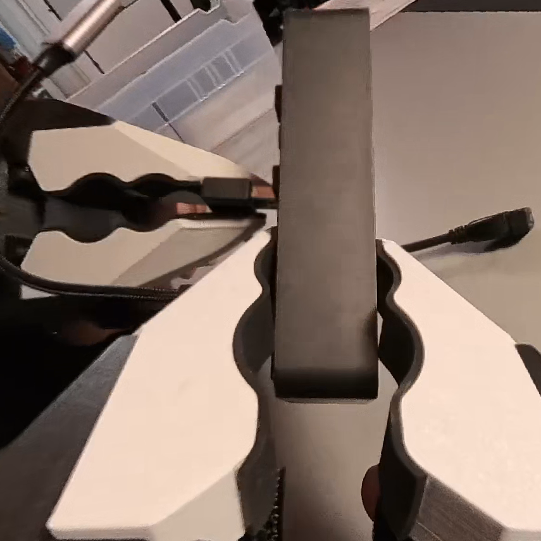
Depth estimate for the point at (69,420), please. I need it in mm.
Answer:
82
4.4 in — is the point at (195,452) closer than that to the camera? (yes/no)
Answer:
Yes
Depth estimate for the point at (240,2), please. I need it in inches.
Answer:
23.4
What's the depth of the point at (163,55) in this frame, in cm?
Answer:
72.4
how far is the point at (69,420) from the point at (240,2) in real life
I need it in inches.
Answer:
23.9
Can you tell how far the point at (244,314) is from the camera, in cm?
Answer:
10.2
